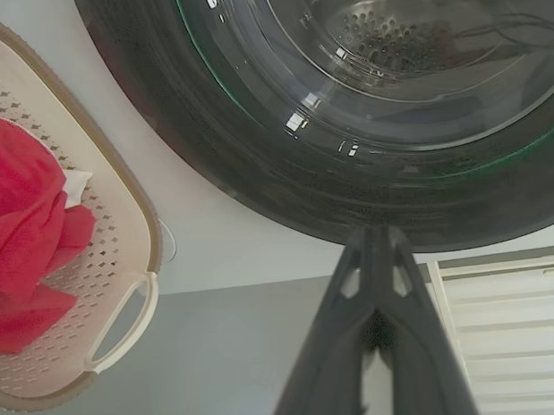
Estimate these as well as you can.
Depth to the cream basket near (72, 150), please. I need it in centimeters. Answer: 50.1 cm from the camera.
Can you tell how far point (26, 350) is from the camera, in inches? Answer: Depth: 19.4 in.
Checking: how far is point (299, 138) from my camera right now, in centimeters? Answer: Roughly 39.7 cm from the viewpoint.
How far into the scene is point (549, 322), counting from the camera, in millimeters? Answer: 1658 mm.
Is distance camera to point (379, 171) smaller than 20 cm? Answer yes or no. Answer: No
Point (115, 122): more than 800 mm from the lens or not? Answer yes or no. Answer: No
